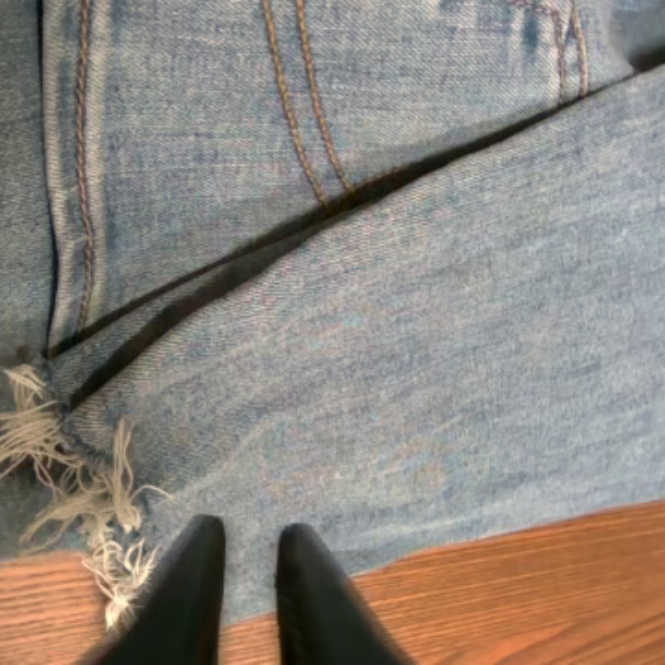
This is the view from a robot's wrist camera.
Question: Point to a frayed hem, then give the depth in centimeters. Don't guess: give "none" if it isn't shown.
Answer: column 61, row 470, 17.3 cm

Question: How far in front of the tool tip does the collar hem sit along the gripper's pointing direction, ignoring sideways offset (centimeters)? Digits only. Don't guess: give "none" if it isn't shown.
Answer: none

